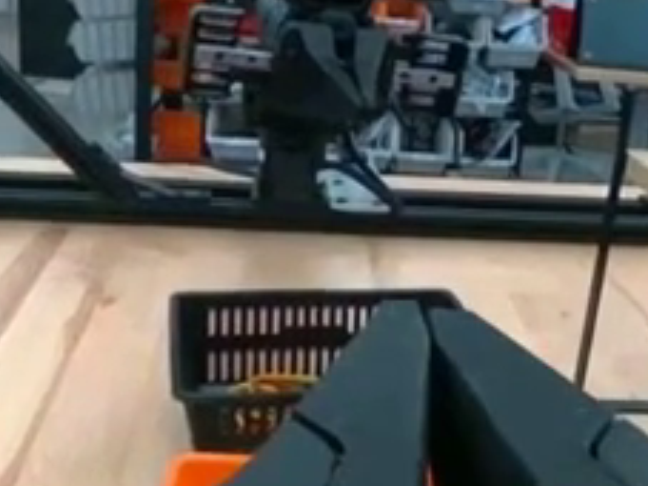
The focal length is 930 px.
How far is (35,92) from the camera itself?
28.03 inches

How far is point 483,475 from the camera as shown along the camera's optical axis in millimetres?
79

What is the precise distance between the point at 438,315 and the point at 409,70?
0.530 m

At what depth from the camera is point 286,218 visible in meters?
0.746

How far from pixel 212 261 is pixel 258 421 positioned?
0.283 meters

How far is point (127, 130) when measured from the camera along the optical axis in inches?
107.71

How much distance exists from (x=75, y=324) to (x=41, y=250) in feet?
0.419

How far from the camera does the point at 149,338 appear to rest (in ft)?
1.823

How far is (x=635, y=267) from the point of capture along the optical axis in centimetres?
71.4

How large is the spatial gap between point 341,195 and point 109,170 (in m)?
0.189

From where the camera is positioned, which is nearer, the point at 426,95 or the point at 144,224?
the point at 426,95

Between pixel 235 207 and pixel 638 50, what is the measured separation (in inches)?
67.62

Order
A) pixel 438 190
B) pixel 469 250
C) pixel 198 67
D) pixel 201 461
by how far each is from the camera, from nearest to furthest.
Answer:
pixel 201 461 → pixel 198 67 → pixel 469 250 → pixel 438 190

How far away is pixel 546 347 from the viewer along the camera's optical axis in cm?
57.8

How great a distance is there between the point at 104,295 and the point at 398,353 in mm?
540

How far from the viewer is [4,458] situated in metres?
0.433

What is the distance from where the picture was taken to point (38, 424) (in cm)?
46.3

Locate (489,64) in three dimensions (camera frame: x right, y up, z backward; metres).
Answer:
(0.405, 0.437, -2.230)

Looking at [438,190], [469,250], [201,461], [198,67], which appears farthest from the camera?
[438,190]

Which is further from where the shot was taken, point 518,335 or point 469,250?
point 469,250

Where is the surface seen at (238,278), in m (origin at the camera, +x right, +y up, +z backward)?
(-0.060, -0.024, -0.653)

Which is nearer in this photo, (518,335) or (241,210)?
(518,335)

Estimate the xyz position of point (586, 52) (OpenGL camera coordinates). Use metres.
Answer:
(0.634, 0.459, -2.196)
